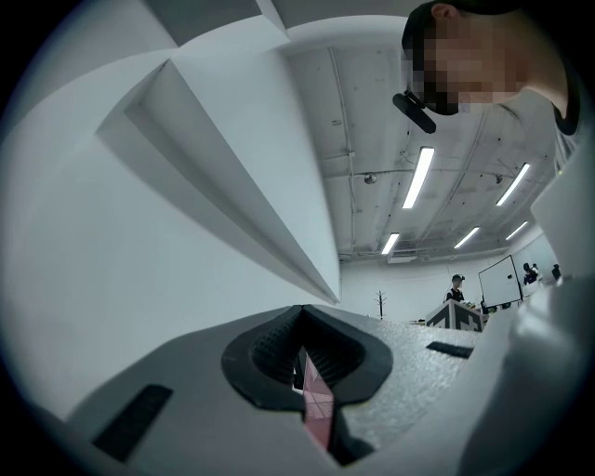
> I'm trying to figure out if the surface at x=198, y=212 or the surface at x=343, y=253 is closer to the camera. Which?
The surface at x=198, y=212
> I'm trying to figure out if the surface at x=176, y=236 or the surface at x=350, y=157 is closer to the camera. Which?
The surface at x=176, y=236
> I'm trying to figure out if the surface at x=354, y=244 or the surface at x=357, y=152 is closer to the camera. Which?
The surface at x=357, y=152
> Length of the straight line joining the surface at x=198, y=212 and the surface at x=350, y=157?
1.96 meters
